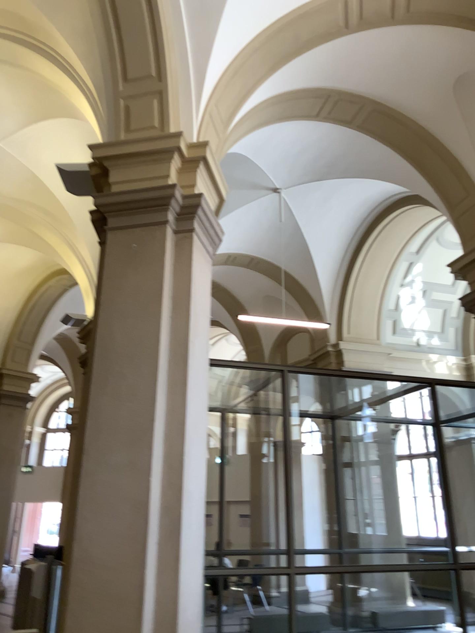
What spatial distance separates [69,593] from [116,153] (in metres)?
3.49

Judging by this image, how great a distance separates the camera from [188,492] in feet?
12.5

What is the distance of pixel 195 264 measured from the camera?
4594 mm

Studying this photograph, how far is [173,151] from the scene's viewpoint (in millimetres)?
4621

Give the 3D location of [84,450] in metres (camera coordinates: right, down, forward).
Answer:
(-1.14, 0.99, 3.86)

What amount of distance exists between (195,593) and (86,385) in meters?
1.70

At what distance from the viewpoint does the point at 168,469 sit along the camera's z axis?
150 inches

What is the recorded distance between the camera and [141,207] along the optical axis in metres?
4.48

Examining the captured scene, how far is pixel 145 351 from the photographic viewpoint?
4020 millimetres

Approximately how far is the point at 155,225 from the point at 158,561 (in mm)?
2598

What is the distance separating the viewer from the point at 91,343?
13.8 feet

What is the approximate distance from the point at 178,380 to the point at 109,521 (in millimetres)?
1107

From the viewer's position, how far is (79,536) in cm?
362

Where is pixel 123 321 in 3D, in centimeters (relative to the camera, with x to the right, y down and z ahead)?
(-91, 5, 414)

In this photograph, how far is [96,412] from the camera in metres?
3.95

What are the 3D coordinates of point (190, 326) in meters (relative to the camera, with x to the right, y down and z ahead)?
(-0.39, 0.10, 4.30)
